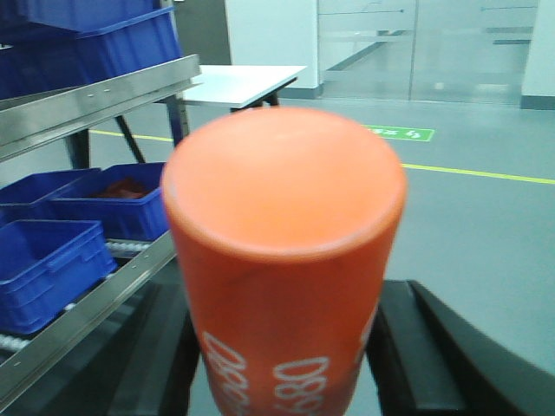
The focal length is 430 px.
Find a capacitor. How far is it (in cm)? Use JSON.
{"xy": [286, 260], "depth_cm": 7.0}
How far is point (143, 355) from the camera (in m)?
0.092
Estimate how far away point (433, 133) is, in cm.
369.4
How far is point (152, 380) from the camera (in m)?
0.085
